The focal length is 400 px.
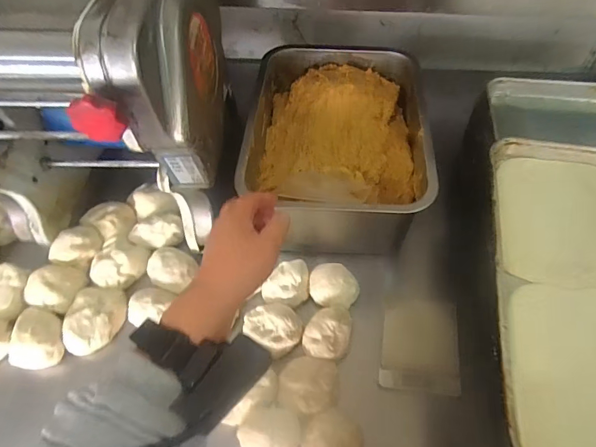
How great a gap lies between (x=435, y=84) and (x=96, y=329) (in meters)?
0.736

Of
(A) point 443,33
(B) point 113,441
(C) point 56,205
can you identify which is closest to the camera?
(B) point 113,441

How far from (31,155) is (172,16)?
322 mm

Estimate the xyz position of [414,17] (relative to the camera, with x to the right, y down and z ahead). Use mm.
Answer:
(253, -444, 852)

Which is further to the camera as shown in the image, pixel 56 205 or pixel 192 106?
pixel 56 205

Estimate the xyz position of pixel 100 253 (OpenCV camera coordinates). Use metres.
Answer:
(-0.286, 0.044, 0.624)

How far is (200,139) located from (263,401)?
1.040 ft

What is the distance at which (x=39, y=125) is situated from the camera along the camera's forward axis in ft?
1.964

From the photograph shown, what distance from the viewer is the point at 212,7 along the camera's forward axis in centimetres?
50.0

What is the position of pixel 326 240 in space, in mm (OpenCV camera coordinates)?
(46, 26, 615)

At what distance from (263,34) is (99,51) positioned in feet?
2.014

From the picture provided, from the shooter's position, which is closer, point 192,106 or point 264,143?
point 192,106

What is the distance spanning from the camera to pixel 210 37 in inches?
19.57

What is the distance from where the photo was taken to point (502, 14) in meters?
0.834

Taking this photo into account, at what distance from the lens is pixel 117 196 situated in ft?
2.637

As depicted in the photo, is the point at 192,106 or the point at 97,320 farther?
the point at 97,320

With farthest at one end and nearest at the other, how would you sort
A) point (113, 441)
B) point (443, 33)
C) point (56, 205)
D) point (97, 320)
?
1. point (443, 33)
2. point (56, 205)
3. point (97, 320)
4. point (113, 441)

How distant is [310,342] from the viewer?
52.3 cm

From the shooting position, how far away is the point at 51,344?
1.785ft

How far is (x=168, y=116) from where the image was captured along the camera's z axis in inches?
16.38

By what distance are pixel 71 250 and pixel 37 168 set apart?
0.123 m

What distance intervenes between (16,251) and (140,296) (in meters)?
0.249

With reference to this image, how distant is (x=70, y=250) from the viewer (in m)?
0.611
